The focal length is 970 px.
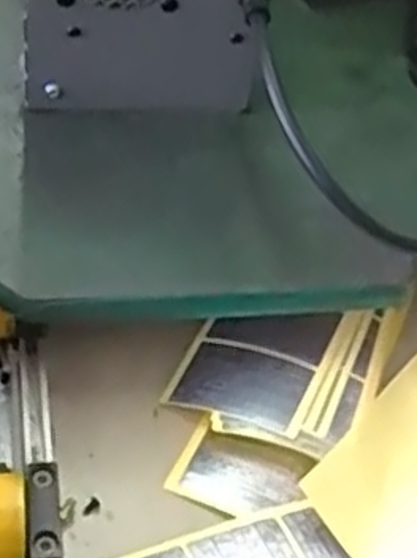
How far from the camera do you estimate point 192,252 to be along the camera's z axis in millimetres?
534

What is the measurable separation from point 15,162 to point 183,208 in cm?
11.4

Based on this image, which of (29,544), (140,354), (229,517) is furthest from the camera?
(140,354)

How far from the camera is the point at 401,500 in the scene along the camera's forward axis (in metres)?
0.547

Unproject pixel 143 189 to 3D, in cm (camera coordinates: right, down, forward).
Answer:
(-3.9, -5.4, 57.7)

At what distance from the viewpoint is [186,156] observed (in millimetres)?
601

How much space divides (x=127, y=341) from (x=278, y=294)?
107 millimetres

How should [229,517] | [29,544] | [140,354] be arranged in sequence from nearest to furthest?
[29,544] < [229,517] < [140,354]

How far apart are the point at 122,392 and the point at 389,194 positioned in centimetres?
20.7

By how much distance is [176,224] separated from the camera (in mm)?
555

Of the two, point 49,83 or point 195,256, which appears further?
point 49,83

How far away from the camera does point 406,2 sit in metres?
0.744

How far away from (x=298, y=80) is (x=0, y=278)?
29.3 cm

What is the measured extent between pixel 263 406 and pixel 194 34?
23.1 cm

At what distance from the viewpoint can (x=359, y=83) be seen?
694 millimetres

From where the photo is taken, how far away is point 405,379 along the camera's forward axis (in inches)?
23.97

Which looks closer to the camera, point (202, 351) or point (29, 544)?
point (29, 544)

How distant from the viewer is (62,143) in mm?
613

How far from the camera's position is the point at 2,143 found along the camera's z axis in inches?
23.90

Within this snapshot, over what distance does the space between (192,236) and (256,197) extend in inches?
2.42

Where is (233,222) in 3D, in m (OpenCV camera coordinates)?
(0.015, -0.033, 0.561)

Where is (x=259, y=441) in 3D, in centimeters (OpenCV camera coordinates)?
(2.8, 9.2, 54.7)
